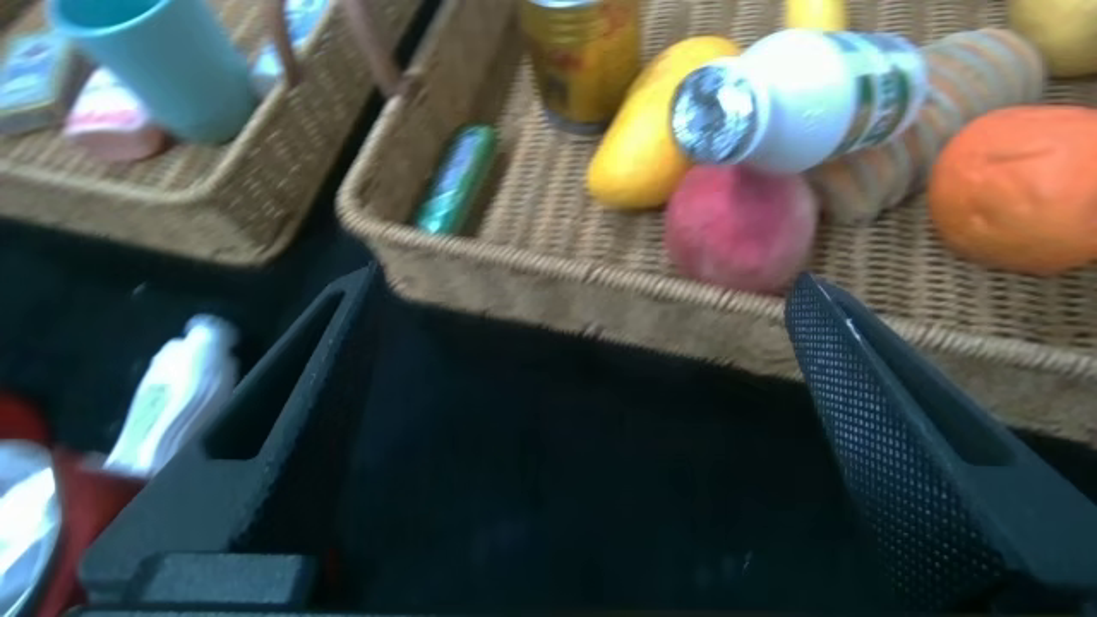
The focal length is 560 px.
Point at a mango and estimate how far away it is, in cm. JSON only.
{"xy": [638, 170], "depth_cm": 28.9}
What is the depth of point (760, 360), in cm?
26.2
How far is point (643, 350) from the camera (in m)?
0.288
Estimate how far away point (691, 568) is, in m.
0.239
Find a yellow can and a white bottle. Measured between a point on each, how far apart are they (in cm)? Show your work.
Yellow can: at (580, 31), depth ≈ 28.0 cm
White bottle: at (785, 105), depth ≈ 18.6 cm
Gap in the image plane ≈ 9.6 cm
Depth gap = 28.0 - 18.6 = 9.4 cm
Distance = √(gap in the image plane² + depth gap²) = √(9.6² + 9.4²) = 13.4 cm
